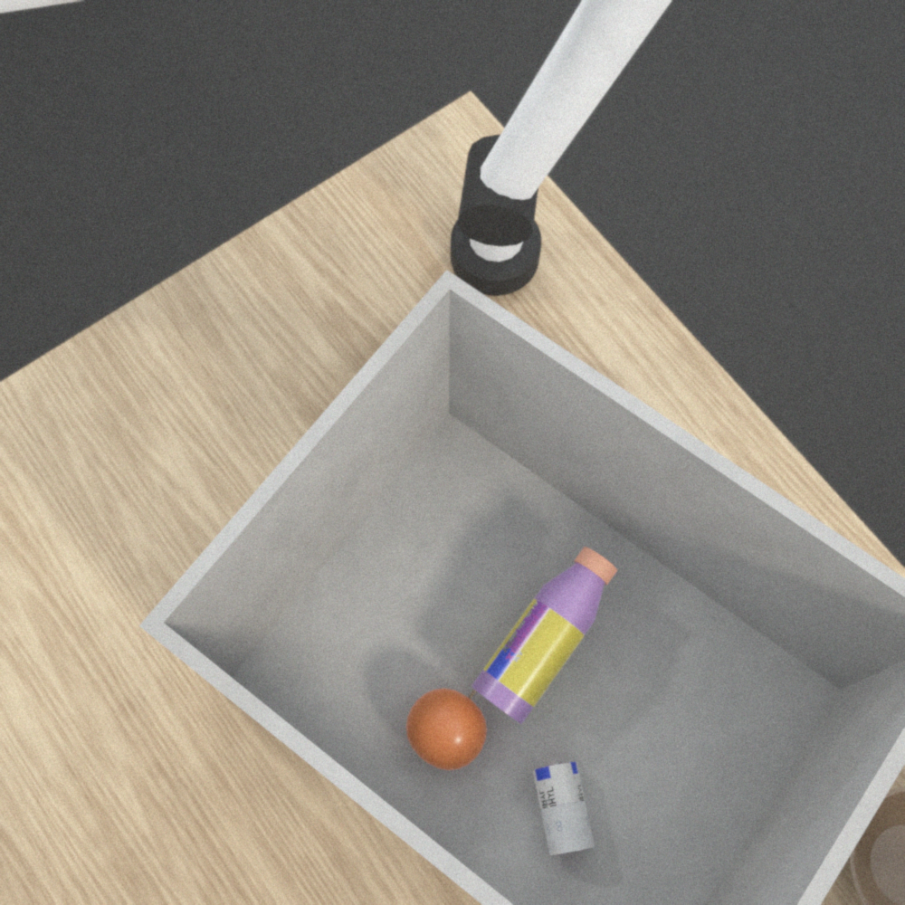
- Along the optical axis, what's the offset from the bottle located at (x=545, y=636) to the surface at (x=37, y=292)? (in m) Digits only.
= 1.23
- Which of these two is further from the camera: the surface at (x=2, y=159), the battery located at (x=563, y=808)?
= surface at (x=2, y=159)
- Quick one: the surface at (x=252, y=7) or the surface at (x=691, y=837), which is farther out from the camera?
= surface at (x=252, y=7)
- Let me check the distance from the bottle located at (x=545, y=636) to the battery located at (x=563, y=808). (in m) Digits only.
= 0.12
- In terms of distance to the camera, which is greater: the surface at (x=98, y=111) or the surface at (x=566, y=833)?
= surface at (x=98, y=111)
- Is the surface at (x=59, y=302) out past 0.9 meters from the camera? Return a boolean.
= True
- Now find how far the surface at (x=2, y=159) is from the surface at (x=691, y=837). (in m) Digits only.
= 1.86
